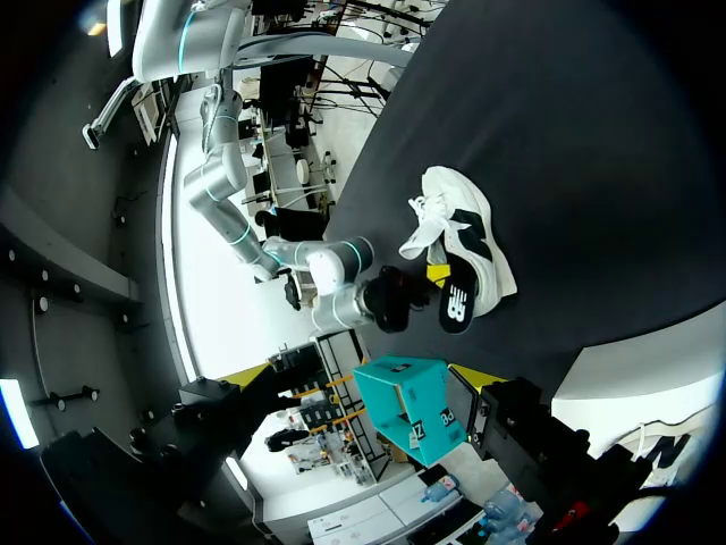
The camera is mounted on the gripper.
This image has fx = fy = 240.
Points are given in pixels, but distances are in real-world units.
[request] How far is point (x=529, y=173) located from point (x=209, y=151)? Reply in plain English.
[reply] Close to 74.5 cm.
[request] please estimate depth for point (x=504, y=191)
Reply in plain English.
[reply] Around 33.0 cm.
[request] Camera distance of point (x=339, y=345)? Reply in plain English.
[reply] Approximately 347.7 cm.
